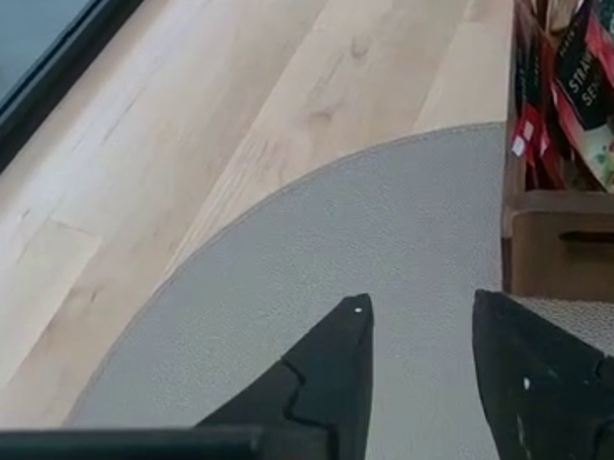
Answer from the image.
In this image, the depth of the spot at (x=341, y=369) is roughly 7.2 cm.
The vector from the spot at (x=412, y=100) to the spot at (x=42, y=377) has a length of 22.8 cm.
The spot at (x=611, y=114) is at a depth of 15.1 cm.
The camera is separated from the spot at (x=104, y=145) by 34.6 cm.
